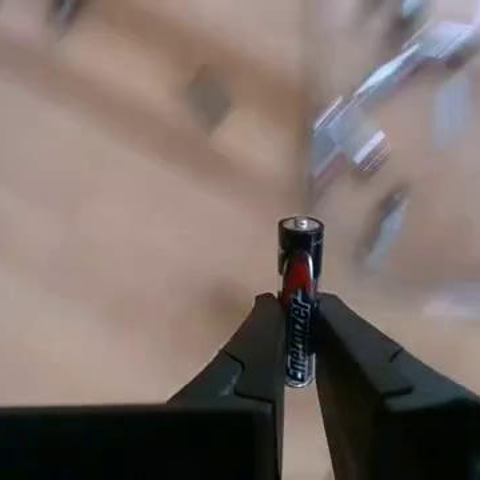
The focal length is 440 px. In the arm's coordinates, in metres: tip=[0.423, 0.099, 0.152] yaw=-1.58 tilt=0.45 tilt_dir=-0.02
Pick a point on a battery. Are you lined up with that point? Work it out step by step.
Battery: at (299, 296)
Spot straight below the gripper: (272, 296)
Offset right in the image: about -0.001 m
Offset up in the image: about 0.005 m
Image right, in the arm's axes = (cos(yaw), sin(yaw)) = (cos(-1.58), sin(-1.58)) = (-0.009, -1.000)
Image up, in the arm's axes = (-sin(yaw), cos(yaw)) = (1.000, -0.009)
Move = offset right * image right + offset up * image up = -0.001 * (-0.009, -1.000) + 0.005 * (1.000, -0.009) = (0.005, 0.001) m
Target = tip + move = (0.423, 0.099) + (0.005, 0.001) = (0.428, 0.100) m
Length of the move = sqrt(0.005^2 + 0.001^2) = 0.005 m
Lined up (within 0.02 m)? 0.005 < 0.02, so yes
